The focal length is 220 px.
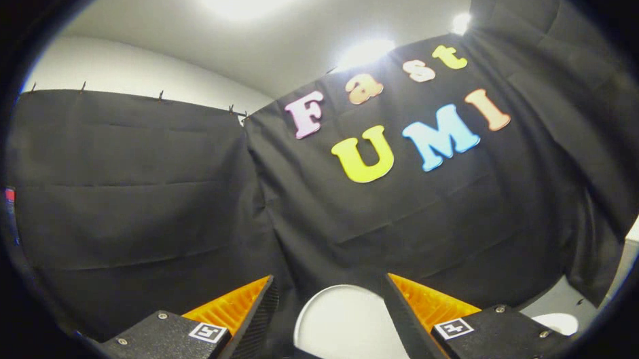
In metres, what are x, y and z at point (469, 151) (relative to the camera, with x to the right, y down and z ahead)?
(0.824, -0.184, 1.022)

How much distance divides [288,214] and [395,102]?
104.1 cm

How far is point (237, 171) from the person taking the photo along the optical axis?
51.35 inches

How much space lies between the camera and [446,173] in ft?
3.460

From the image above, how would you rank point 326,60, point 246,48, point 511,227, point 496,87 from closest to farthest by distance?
point 511,227 → point 496,87 → point 246,48 → point 326,60

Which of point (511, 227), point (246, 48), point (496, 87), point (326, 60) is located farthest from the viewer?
point (326, 60)

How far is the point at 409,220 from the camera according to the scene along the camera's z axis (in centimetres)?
106.7

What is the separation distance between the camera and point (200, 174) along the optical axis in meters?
1.047

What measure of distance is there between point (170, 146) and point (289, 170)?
28.88 inches

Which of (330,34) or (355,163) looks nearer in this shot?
(355,163)

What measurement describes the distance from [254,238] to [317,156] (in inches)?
26.31

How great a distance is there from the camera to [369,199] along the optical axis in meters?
1.181

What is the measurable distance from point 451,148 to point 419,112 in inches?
13.11

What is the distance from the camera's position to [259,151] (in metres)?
1.448

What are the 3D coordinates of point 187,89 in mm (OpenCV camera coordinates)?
(-1257, -969, 1667)

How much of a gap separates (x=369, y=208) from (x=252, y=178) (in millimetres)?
744

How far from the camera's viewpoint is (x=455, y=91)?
1134 millimetres

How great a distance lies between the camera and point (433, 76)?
122.9cm

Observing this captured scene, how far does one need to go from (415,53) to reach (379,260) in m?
1.703

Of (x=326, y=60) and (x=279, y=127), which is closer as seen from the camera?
(x=279, y=127)

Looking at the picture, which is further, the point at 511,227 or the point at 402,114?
the point at 402,114

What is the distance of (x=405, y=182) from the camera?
1.136 meters

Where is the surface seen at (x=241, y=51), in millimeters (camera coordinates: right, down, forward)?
(-982, -1804, 2180)
